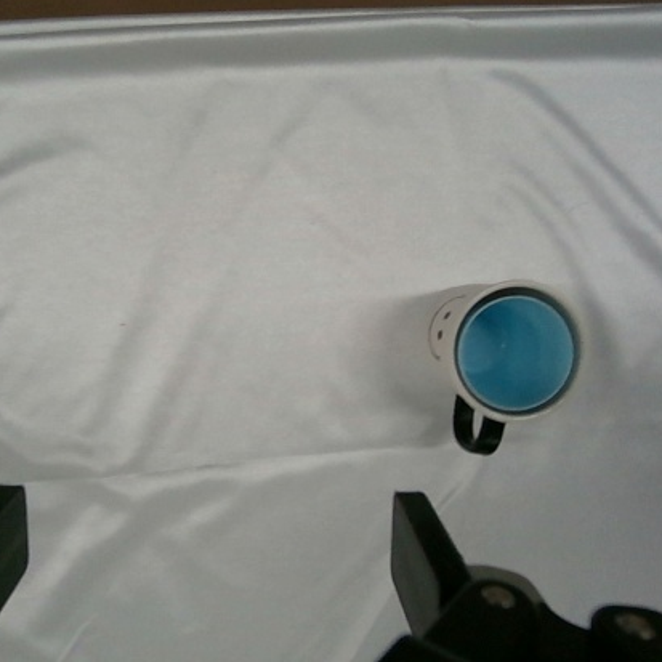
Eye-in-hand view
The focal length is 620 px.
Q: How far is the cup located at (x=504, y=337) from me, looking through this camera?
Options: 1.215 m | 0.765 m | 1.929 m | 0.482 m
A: 0.482 m
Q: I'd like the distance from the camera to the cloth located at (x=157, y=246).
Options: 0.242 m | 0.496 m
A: 0.496 m
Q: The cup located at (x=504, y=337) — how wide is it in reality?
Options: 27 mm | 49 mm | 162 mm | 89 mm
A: 89 mm
